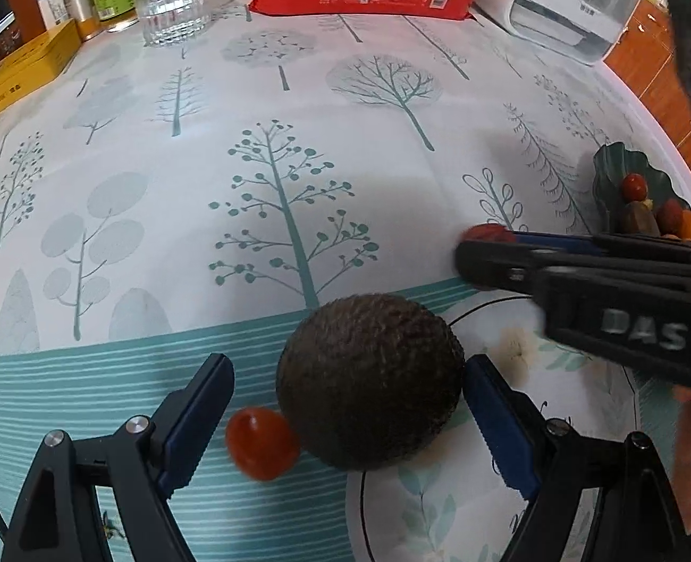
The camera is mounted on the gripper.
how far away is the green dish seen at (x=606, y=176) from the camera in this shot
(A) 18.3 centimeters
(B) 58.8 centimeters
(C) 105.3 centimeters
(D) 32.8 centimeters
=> (A) 18.3 centimeters
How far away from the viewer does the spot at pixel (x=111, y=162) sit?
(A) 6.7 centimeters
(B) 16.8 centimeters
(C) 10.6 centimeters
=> (B) 16.8 centimeters
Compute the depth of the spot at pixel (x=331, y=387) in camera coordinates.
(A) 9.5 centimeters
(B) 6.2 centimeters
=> (A) 9.5 centimeters
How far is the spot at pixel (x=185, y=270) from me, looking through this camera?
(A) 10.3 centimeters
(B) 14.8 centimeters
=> (B) 14.8 centimeters
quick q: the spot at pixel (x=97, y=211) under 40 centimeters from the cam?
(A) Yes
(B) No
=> (A) Yes
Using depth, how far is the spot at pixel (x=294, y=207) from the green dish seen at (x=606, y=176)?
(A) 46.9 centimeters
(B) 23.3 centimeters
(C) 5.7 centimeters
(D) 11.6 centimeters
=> (B) 23.3 centimeters
